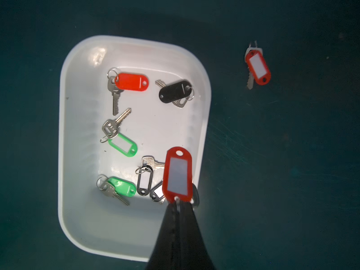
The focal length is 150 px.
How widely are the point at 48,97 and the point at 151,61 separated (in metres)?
0.167

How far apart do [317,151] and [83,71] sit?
346 millimetres

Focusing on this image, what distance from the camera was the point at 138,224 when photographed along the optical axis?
0.229 m

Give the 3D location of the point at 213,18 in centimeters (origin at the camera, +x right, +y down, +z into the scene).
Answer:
(4.5, -14.9, 20.9)

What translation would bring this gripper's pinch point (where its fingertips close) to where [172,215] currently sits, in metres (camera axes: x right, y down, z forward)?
(-0.004, -0.009, -0.015)

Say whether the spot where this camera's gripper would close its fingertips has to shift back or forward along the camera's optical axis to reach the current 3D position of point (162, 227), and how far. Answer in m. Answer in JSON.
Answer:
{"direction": "back", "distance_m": 0.022}

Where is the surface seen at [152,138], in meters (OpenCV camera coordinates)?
(-0.042, 0.005, 0.230)

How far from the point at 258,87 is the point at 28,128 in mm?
355

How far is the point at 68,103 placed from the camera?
0.542 feet

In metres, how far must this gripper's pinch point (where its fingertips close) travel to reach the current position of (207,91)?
0.118

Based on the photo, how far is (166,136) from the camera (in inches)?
9.04

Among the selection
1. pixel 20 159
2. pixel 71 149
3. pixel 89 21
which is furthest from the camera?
pixel 20 159

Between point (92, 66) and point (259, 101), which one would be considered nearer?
point (92, 66)

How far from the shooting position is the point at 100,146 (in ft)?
0.748

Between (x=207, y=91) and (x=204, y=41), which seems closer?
(x=207, y=91)

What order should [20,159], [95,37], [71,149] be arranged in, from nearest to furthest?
[95,37] < [71,149] < [20,159]

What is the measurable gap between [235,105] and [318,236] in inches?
9.82

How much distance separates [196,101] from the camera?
21.7 centimetres

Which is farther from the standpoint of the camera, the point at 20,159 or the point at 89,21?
the point at 20,159

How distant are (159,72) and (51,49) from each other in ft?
0.525

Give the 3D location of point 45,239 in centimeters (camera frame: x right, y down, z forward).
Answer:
(-23.6, 17.0, 25.4)

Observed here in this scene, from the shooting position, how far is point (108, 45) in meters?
0.161

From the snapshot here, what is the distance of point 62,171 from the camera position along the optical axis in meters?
0.170

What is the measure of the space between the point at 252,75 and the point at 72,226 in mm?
308

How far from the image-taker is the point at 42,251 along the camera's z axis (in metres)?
0.257

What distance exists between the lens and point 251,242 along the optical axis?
266 mm

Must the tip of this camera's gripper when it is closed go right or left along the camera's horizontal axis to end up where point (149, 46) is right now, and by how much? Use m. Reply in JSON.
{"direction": "left", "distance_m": 0.032}
